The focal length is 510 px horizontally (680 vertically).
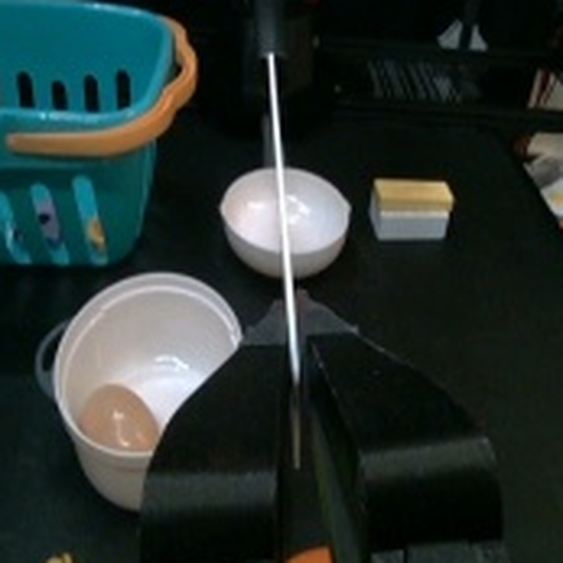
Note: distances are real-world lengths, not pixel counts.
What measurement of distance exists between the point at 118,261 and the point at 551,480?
0.359m

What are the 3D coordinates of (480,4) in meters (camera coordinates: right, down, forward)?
(0.287, -0.301, 0.718)

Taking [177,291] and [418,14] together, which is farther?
[418,14]

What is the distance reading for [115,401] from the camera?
0.318 m

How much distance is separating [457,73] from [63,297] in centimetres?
56.8

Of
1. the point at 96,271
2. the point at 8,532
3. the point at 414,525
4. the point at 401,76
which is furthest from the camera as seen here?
the point at 401,76

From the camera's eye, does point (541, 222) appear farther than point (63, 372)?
Yes

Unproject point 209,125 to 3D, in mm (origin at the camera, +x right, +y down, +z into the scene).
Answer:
(-85, -139, 599)

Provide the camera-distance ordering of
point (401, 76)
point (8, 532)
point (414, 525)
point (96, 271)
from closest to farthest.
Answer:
point (414, 525) → point (8, 532) → point (96, 271) → point (401, 76)

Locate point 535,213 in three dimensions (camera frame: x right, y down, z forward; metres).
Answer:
(0.268, -0.054, 0.534)

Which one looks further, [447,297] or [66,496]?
[447,297]

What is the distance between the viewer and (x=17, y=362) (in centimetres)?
37.4

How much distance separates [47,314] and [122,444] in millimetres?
149

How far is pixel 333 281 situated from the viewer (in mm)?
451

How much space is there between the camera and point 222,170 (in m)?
0.549

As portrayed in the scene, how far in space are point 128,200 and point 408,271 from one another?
248mm

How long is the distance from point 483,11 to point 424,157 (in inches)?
11.03

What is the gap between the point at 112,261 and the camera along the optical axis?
1.450 ft

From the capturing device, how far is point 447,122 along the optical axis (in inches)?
25.31

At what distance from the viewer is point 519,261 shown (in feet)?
1.587

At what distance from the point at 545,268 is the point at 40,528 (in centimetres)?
44.6

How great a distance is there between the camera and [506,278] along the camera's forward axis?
46.8cm

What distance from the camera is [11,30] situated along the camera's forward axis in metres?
0.492
